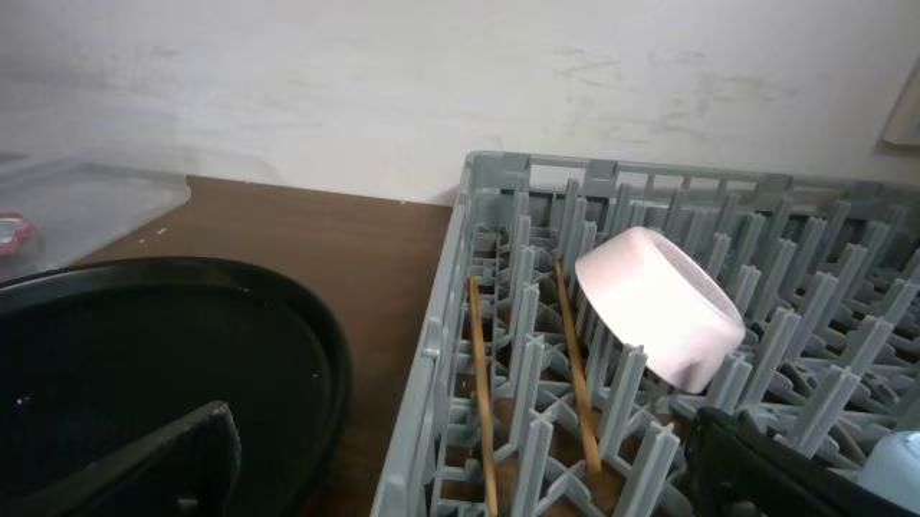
- lateral and vertical TCP move to the stick at x=592, y=457 (centimeters): right by 8.0; down by 15.2
- measured fingertip distance to the white-pink bowl at x=663, y=306 (centimeters): 22.1
- jaw tips to the stick at x=592, y=457 forward along the approach axis (centimeters): 13.0
